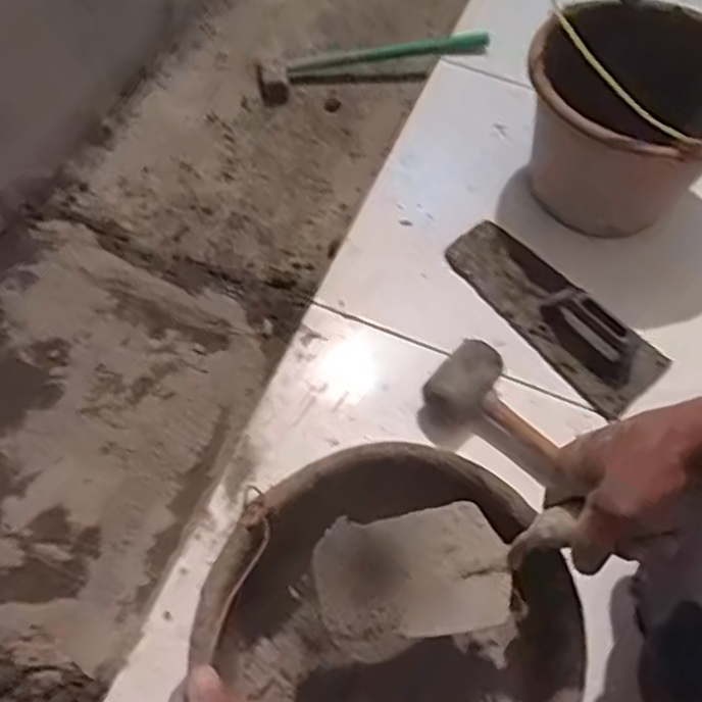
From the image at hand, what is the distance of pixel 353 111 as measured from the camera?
41.55 inches

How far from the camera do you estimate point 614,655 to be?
0.65 metres

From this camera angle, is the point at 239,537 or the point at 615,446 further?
the point at 239,537

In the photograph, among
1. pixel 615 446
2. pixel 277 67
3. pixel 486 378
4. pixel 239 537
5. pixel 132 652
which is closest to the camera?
pixel 615 446

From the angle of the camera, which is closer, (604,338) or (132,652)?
(132,652)

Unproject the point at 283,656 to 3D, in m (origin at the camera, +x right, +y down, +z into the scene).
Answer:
(-0.058, 0.261, 0.586)

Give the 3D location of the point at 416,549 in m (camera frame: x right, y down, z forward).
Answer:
(0.047, 0.142, 0.491)

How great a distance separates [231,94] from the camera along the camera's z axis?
1067mm

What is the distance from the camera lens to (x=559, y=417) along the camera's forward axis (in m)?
0.79

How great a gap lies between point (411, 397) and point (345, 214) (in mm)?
312

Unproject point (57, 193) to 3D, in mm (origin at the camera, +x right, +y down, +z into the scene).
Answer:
(-402, -216, 940)

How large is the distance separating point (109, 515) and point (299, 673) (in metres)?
0.26

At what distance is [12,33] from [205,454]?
51.1 cm

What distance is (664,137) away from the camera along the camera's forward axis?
729 millimetres

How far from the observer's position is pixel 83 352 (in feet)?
2.61

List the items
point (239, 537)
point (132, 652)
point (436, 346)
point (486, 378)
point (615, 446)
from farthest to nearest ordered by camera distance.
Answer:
point (436, 346), point (486, 378), point (132, 652), point (239, 537), point (615, 446)

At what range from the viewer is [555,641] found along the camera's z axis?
1.715 feet

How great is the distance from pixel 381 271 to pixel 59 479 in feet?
1.45

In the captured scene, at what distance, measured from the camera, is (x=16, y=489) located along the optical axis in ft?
2.33

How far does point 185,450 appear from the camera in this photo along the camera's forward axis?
2.448 feet

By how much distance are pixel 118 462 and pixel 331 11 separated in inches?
35.89

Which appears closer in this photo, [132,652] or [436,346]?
[132,652]

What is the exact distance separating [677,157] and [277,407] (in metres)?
0.51
